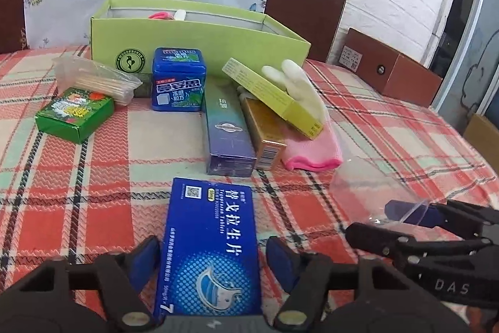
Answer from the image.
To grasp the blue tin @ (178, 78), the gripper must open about 0.05m.
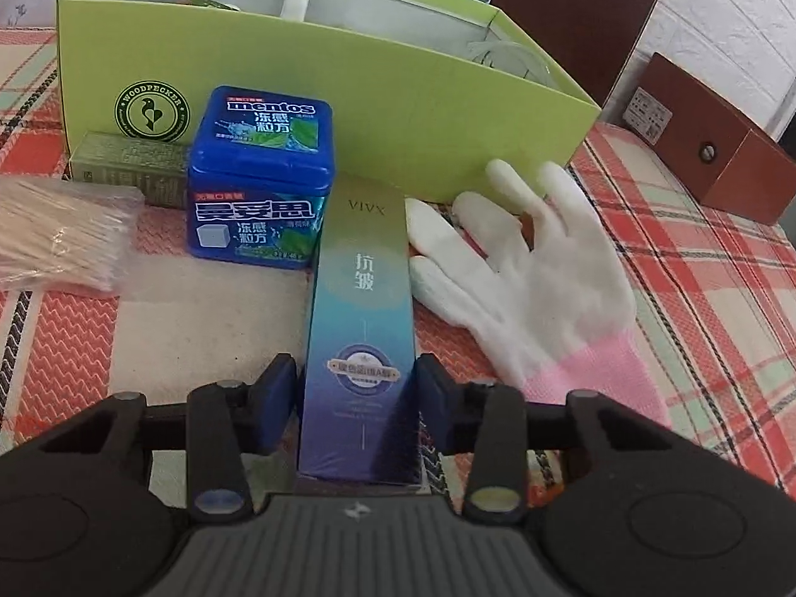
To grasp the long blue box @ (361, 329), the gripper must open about 0.04m.
